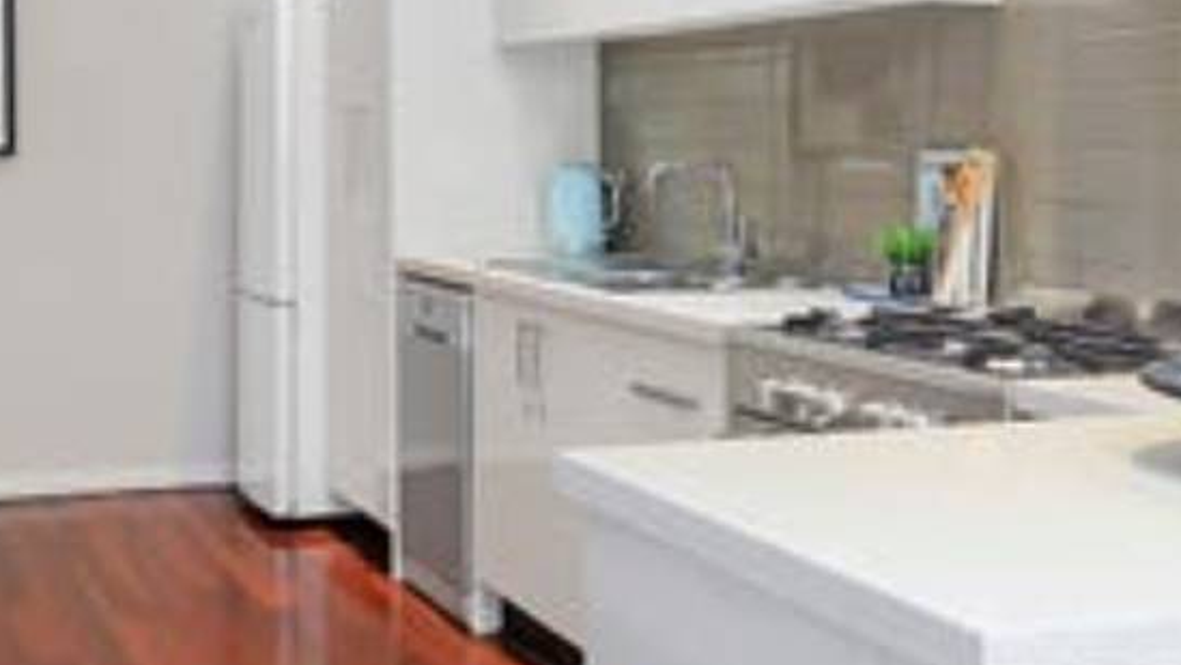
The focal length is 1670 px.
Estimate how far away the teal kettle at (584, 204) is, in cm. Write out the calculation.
Edges: (582, 161), (582, 260)
Physical span ≈ 27.3 cm
Apparent span = 260 - 161 = 99 px
Distance from the camera = focal length * physical span / apparent span = 1670 * 27.3 / 99 = 460.5 cm
